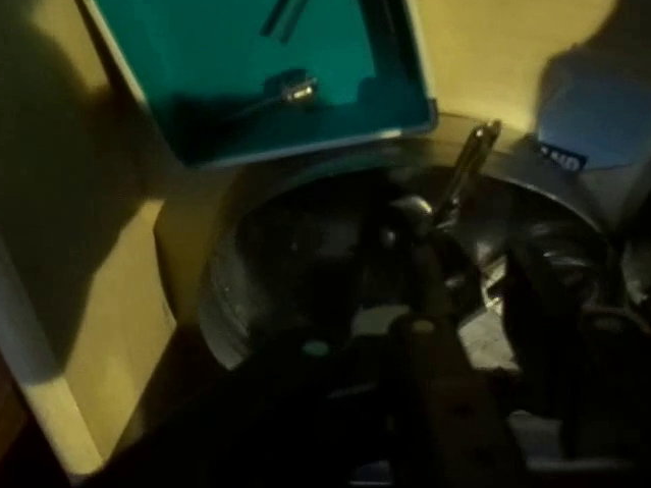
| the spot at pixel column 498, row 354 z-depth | 0.24m |
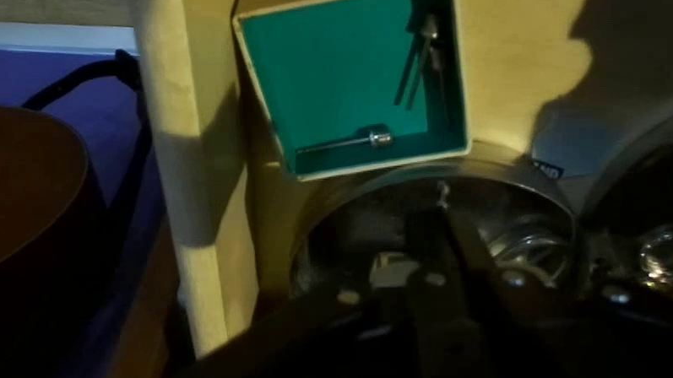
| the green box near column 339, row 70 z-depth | 0.22m |
